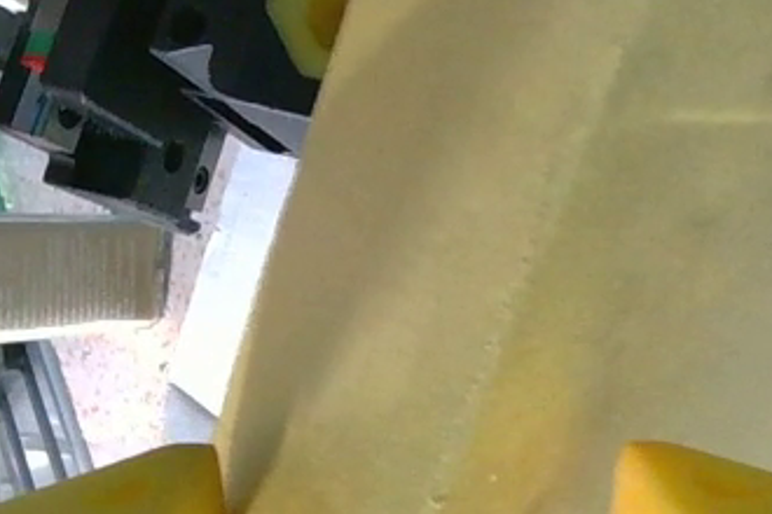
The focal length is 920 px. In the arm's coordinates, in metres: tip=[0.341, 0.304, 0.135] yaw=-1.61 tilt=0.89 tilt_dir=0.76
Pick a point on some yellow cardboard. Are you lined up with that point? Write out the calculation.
Yellow cardboard: pixel (646, 110)
Spot straight below the gripper: (417, 489)
Offset right in the image ~ 0.029 m
Offset up in the image ~ 0.035 m
Image right, in the arm's axes = (cos(yaw), sin(yaw)) = (cos(-1.61), sin(-1.61)) = (-0.039, -0.999)
Image up, in the arm's axes = (-sin(yaw), cos(yaw)) = (0.999, -0.039)
Move = offset right * image right + offset up * image up = 0.029 * (-0.039, -0.999) + 0.035 * (0.999, -0.039) = (0.034, -0.030) m
Goal = tip + move = (0.341, 0.304) + (0.034, -0.030) = (0.375, 0.274) m
Length of the move = sqrt(0.034**2 + (-0.030)**2) = 0.045 m
Lined up (within 0.02 m)? 0.045 >= 0.02, so no
